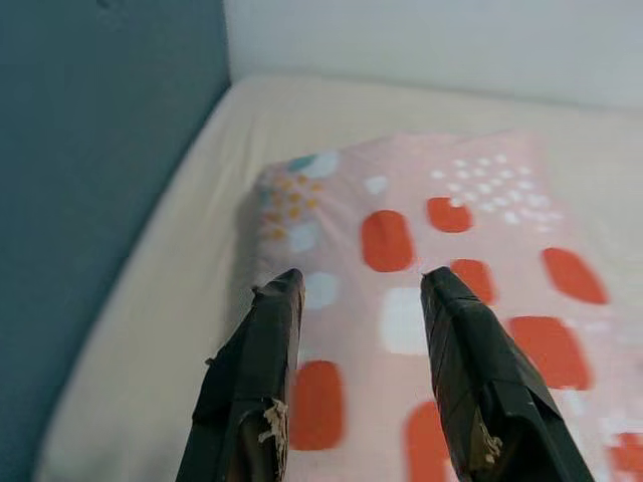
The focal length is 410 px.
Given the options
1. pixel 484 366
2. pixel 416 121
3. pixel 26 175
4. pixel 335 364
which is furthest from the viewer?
pixel 416 121

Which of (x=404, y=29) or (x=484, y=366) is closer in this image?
(x=484, y=366)

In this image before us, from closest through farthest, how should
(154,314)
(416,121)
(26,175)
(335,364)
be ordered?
(335,364)
(26,175)
(154,314)
(416,121)

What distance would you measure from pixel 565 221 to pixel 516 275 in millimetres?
124

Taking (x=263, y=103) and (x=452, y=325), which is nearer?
(x=452, y=325)

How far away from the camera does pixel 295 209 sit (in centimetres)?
42.9

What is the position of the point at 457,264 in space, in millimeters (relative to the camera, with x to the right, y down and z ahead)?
(111, 23, 340)

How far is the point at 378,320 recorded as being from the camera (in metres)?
0.305

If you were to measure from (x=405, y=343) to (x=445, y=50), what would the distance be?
0.783m

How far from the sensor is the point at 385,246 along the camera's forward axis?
35.5cm

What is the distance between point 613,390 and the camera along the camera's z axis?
278mm

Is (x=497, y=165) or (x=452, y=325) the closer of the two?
(x=452, y=325)

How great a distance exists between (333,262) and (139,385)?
249 mm

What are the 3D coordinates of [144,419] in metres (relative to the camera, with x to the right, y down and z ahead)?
(-0.176, 0.179, 0.398)

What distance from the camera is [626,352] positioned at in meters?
0.309

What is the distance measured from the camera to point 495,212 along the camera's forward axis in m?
0.388

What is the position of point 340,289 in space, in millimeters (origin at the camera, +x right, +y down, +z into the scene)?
(13, 43, 333)

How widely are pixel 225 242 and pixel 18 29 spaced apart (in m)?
0.314

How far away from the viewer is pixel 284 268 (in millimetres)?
379

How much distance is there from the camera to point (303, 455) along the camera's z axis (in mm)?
258

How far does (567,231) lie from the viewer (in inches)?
15.54

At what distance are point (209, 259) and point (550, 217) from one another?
1.327 ft

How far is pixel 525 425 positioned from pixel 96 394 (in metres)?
0.461
